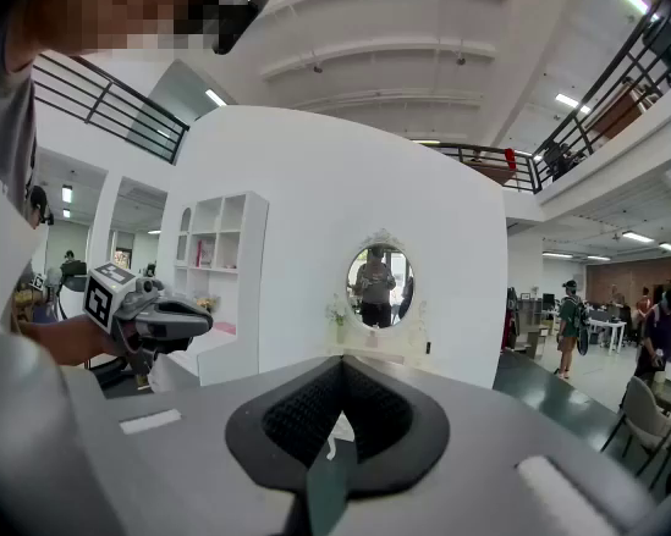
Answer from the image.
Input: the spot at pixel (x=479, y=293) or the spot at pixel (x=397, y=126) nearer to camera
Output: spot at pixel (x=479, y=293)
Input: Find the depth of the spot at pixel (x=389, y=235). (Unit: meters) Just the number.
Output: 1.21
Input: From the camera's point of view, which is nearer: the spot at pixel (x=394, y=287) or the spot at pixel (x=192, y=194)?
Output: spot at pixel (x=394, y=287)
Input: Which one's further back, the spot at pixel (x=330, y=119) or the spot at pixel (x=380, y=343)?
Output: spot at pixel (x=330, y=119)
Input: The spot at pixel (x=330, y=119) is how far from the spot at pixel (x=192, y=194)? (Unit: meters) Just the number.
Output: 1.89
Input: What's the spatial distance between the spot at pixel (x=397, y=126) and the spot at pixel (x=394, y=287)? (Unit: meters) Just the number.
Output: 5.68
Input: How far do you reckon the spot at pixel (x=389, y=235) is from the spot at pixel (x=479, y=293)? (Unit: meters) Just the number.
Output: 0.77
